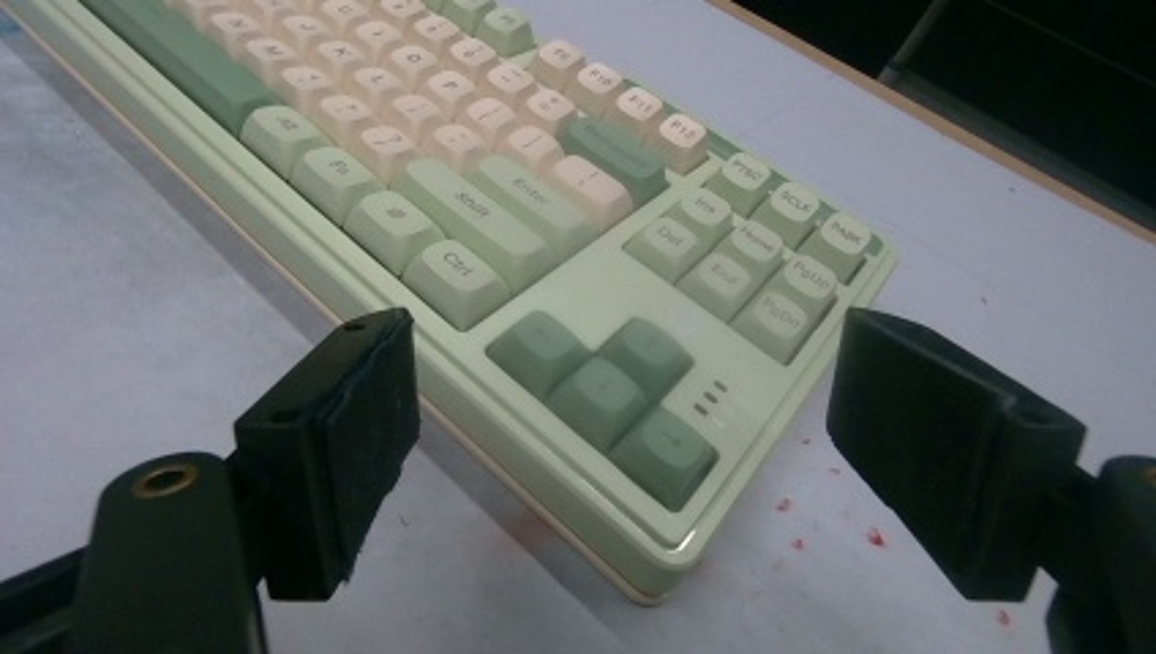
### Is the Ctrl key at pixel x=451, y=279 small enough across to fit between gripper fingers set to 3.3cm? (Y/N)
Y.

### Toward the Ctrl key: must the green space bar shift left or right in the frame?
right

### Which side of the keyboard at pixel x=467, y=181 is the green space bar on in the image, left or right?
left

